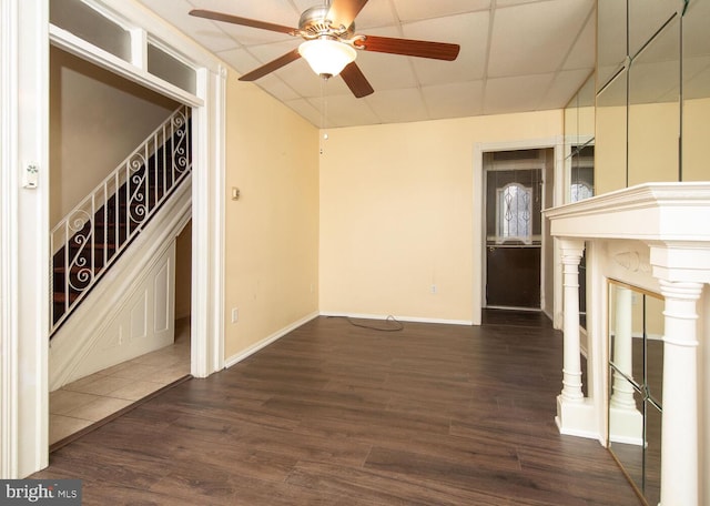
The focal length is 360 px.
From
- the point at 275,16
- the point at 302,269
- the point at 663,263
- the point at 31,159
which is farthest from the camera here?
the point at 302,269

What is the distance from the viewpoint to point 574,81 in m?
3.27

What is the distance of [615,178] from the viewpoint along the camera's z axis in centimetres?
198

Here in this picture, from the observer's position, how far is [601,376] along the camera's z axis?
6.27ft

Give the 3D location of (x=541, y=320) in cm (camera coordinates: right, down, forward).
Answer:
(244, 88, 468)

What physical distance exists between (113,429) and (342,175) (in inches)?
144

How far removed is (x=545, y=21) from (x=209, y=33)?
2278 mm

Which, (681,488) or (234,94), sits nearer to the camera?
(681,488)

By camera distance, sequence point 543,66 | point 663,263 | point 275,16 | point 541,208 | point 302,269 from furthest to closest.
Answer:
point 541,208, point 302,269, point 543,66, point 275,16, point 663,263

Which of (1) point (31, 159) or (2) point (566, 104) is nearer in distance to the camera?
(1) point (31, 159)

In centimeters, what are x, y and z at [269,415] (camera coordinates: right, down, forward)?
(-52, 99, 218)

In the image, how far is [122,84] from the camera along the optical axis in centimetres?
380

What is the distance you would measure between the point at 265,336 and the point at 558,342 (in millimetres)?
2979

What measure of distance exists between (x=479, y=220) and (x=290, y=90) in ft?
8.45

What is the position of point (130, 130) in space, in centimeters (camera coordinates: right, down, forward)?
(-247, -135, 396)

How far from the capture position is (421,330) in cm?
416

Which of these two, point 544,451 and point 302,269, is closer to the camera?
point 544,451

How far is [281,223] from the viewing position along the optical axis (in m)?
3.89

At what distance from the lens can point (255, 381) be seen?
2703 millimetres

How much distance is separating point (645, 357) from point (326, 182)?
3969mm

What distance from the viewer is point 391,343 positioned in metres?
3.65

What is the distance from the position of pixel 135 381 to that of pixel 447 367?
8.00 ft

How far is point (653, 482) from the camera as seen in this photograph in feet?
4.81
